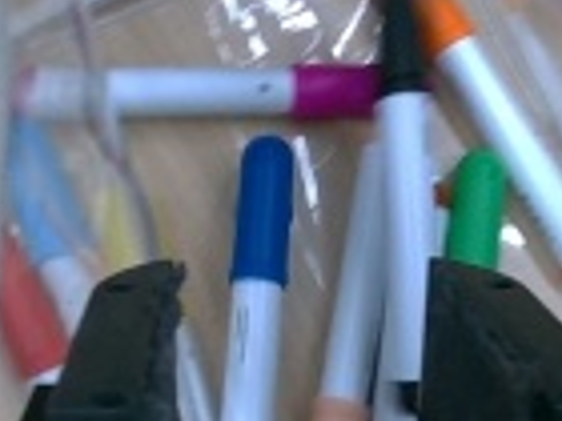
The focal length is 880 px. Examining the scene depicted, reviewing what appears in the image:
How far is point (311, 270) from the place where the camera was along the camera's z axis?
0.905 feet

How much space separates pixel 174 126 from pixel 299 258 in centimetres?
5.8

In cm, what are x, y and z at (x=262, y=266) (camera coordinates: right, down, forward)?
(-0.5, 1.6, 24.8)

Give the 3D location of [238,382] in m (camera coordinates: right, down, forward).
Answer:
(-0.012, 0.050, 0.250)

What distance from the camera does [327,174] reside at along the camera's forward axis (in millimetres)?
284

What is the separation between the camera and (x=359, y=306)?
263 millimetres

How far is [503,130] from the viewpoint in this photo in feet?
0.924

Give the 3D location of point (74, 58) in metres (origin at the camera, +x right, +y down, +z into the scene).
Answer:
(-0.067, -0.049, 0.281)

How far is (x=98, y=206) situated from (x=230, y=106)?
0.169 feet

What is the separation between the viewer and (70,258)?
25.3 cm

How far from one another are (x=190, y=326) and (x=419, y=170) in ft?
0.275

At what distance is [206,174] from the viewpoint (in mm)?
279

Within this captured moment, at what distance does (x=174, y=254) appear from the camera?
10.67 inches

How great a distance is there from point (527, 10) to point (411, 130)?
3.03 inches

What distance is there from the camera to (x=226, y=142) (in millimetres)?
282

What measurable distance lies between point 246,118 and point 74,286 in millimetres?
79

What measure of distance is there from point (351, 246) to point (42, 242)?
0.305 ft

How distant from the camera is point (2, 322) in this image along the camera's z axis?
0.811 ft
